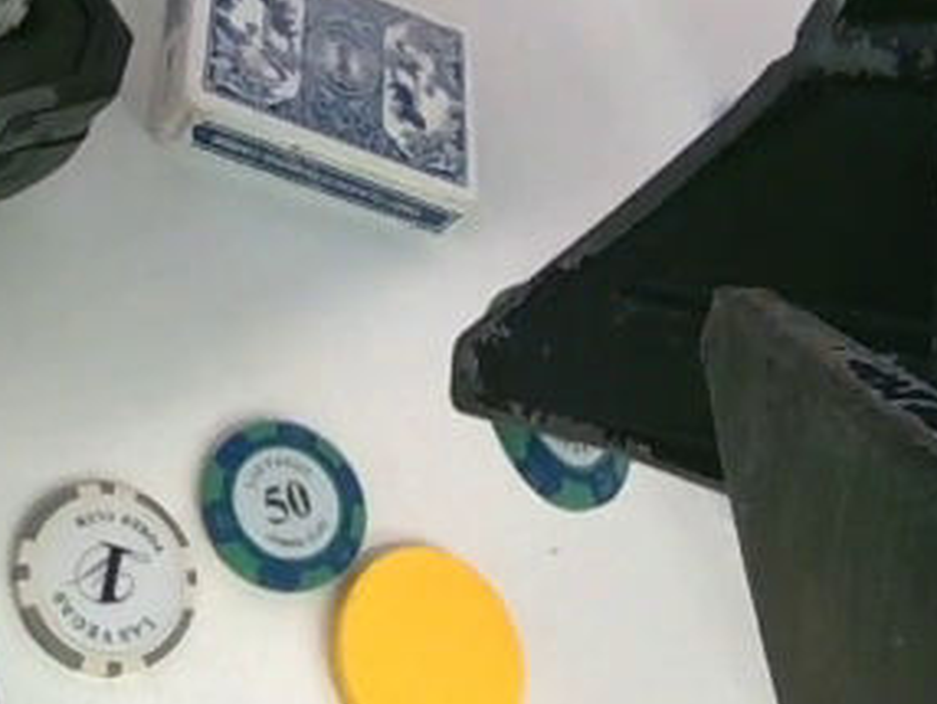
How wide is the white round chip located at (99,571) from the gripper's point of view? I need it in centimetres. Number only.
3.9

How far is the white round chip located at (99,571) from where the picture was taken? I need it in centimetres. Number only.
29.1

